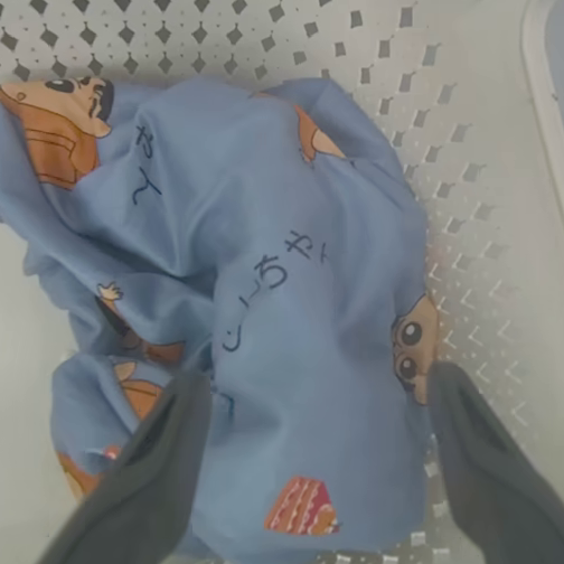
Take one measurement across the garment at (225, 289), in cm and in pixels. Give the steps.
Real size: about 13.0 cm
Edges: (159, 89), (314, 554)
Size in the image = sqrt((314 - 159)^2 + (554 - 89)^2) = 490 px
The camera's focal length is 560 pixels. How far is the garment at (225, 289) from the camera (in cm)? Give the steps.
Distance from the camera = focal length * real size / size in the image = 560 * 13.0 / 490 = 14.9 cm
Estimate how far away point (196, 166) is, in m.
0.143
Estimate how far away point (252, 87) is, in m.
0.193
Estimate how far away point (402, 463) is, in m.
0.154
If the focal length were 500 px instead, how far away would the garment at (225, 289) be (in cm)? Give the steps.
Distance from the camera = focal length * real size / size in the image = 500 * 13.0 / 490 = 13.3 cm
